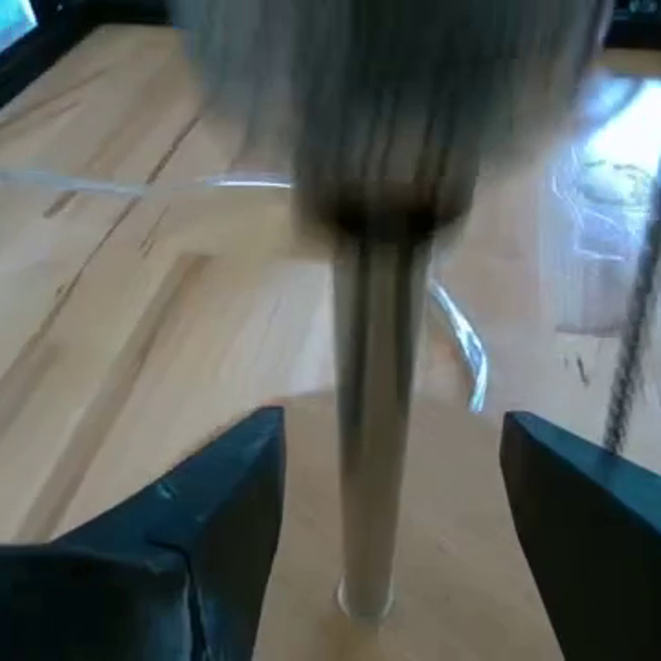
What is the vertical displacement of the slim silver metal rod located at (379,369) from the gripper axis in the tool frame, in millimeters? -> up: 19
